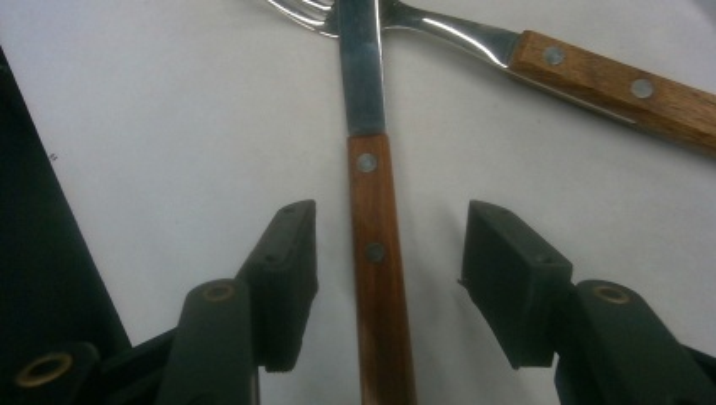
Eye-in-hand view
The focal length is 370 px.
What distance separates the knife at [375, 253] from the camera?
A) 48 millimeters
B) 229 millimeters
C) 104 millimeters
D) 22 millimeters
C

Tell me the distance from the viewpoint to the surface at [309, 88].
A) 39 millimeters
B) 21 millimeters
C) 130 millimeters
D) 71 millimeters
C

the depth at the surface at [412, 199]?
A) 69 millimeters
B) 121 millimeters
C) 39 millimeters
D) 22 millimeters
B

